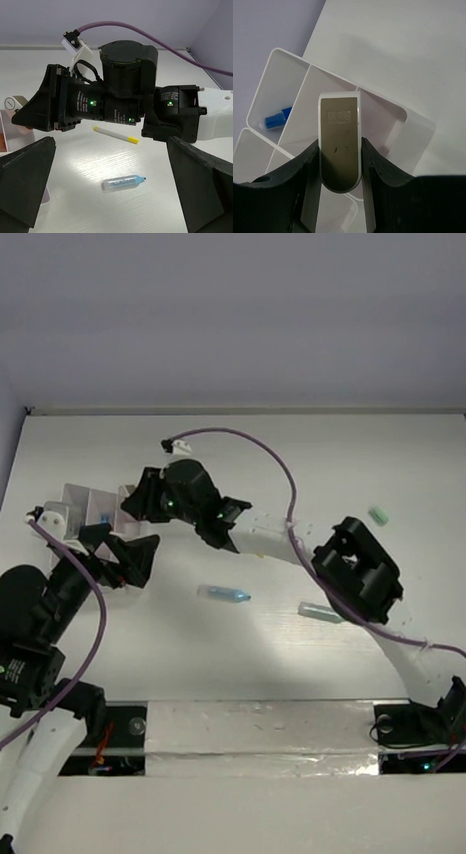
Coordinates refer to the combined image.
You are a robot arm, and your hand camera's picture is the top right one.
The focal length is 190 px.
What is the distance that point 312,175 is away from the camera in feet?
0.309

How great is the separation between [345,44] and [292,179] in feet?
0.999

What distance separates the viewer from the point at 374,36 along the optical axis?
294 mm

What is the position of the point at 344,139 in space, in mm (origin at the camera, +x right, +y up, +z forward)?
(-3, -14, 120)

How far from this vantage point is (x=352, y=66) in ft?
1.035

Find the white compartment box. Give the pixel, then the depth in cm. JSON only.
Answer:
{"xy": [307, 74], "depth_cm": 19.1}

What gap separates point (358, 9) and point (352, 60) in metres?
0.095

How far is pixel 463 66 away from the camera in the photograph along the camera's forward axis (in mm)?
202

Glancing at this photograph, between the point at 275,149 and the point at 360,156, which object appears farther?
the point at 275,149

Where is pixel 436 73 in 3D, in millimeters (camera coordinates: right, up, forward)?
(100, 49, 220)

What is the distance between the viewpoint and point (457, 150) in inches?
7.49

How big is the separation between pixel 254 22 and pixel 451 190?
43.1 cm

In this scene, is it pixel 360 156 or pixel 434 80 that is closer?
pixel 360 156

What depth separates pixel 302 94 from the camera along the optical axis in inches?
7.75

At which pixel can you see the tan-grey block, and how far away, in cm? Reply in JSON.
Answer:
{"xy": [339, 140], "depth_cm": 12.0}

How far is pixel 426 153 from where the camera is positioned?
0.210m

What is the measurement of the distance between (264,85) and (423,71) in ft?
0.613

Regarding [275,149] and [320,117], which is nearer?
[320,117]

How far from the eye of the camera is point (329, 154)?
0.394ft
